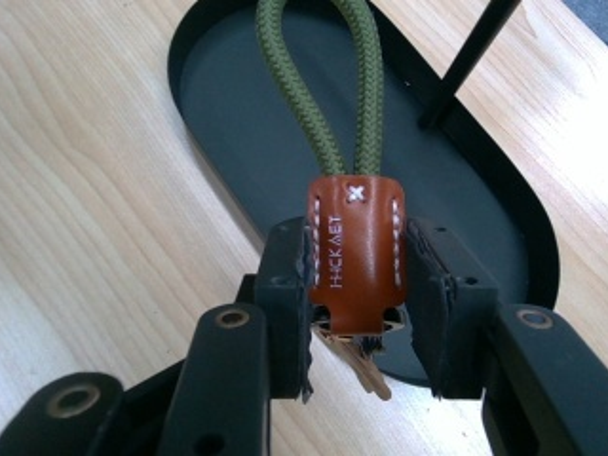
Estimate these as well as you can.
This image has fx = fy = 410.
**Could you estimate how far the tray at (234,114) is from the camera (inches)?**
It's about 11.1 inches away.

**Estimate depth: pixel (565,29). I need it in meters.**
0.322 meters.

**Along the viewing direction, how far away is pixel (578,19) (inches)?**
About 12.8 inches from the camera.

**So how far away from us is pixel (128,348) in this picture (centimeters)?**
24.2 centimeters, roughly.

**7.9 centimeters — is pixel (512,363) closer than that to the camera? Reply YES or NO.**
YES.

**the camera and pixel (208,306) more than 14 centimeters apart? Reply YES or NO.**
YES.

